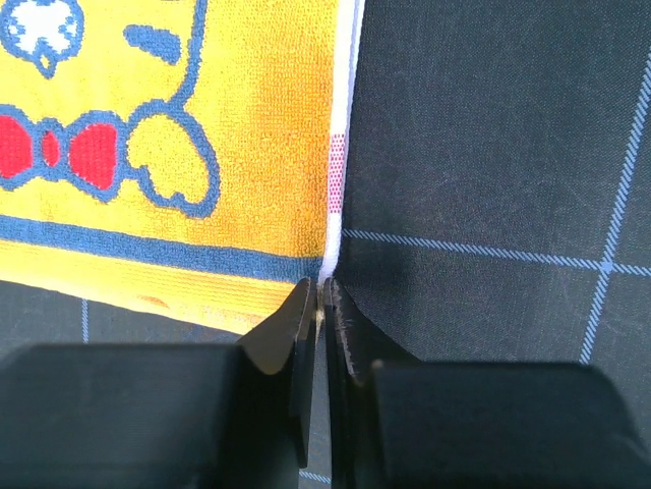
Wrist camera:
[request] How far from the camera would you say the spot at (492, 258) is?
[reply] Estimated at 14.1 cm.
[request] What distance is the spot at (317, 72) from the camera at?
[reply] Depth: 13.8 cm.
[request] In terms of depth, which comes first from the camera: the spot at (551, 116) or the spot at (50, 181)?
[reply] Should be the spot at (551, 116).
